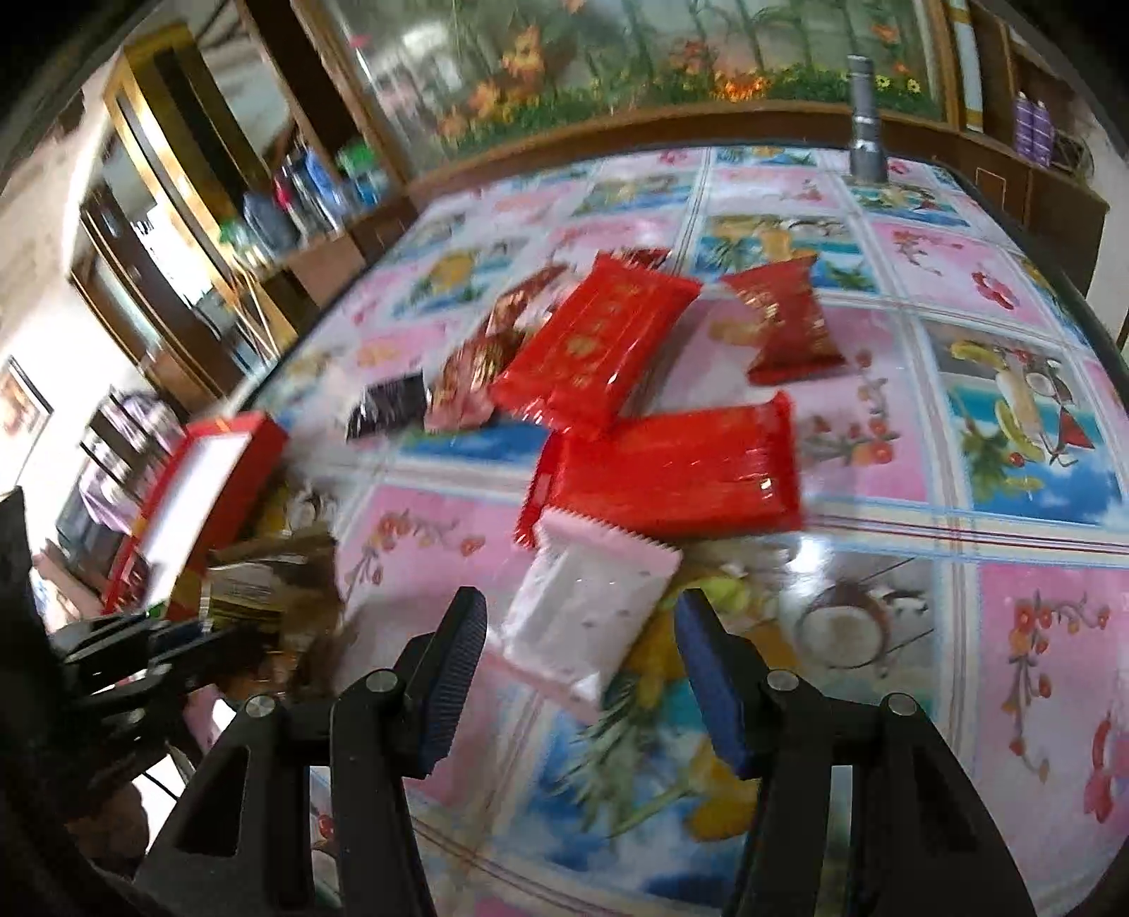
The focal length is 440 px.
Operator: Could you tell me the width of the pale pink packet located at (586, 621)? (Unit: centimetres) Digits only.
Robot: 4
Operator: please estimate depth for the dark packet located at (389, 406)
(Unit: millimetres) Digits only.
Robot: 250
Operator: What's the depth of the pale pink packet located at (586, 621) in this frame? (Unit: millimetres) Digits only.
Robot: 135
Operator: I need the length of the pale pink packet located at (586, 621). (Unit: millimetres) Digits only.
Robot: 62
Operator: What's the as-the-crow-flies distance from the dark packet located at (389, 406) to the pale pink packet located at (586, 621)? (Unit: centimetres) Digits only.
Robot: 19
